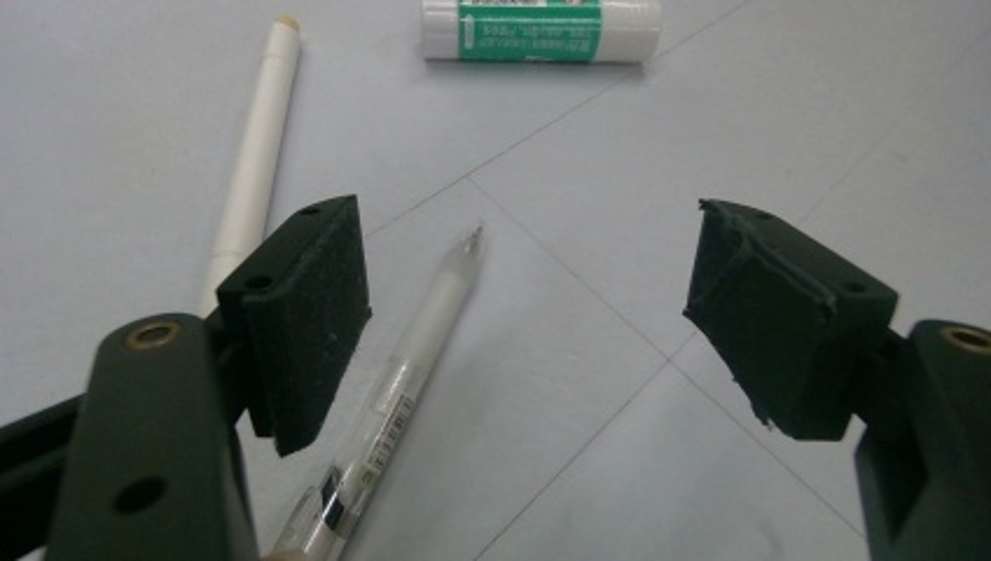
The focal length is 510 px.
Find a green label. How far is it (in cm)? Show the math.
Location: (541, 29)
Opposite edges: (459, 30), (599, 30)
Size in the image = 599 - 459 = 140 px
Real size ~ 5.6 cm
Depth = focal length * real size / size in the image = 510 * 5.6 / 140 = 20.4 cm
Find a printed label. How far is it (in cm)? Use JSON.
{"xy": [403, 403], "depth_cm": 13.2}
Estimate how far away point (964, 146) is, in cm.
21.1
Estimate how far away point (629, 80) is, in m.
0.215
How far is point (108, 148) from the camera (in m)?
0.176
